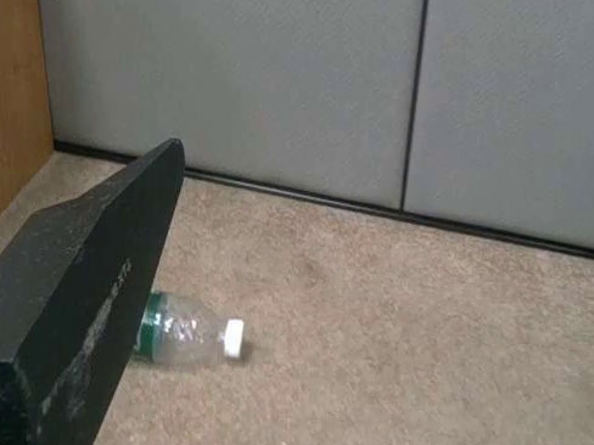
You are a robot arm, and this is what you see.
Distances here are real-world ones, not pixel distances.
The point at 224,134 to the point at 503,361, how far?
=> 482 mm.
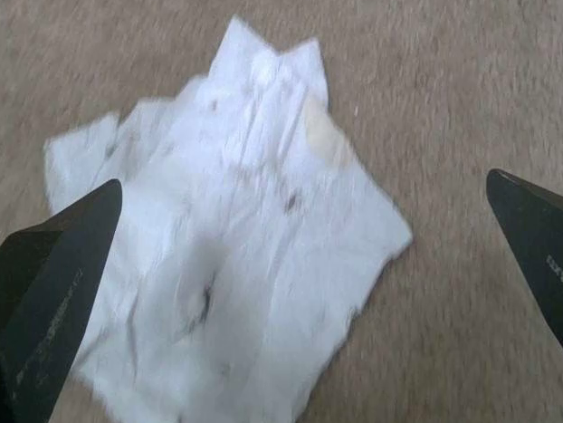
The white paper scrap at pixel 232,254 to the point at 147,353, how far?
=> 41 mm.
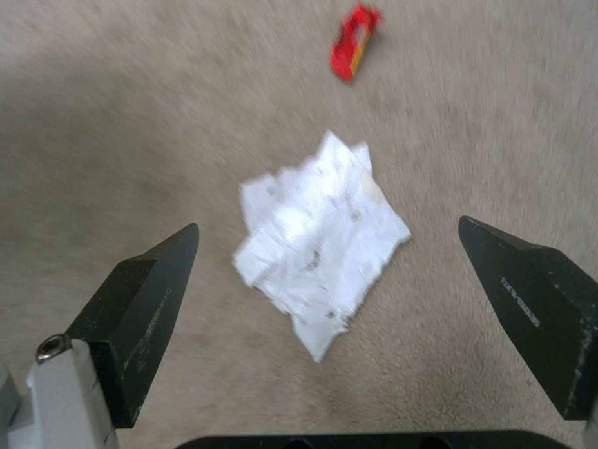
The point at 229,311 to the point at 441,102, how far?
=> 253 mm.
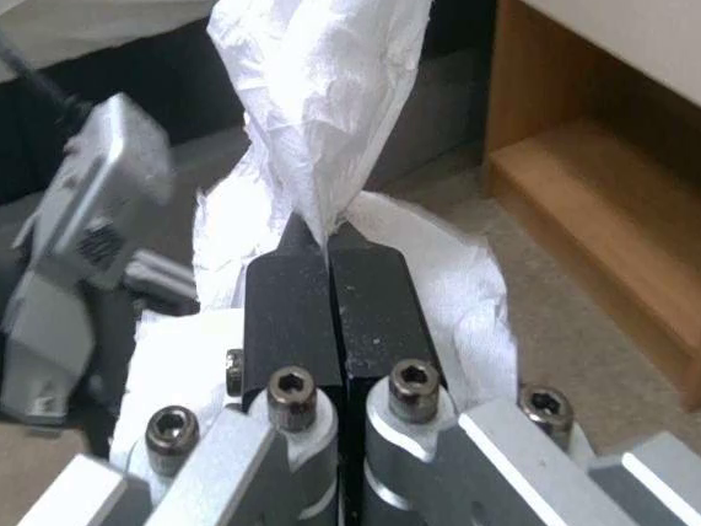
The crumpled white paper scrap at pixel 329,66 to the point at 659,155, how far?
=> 969 mm.
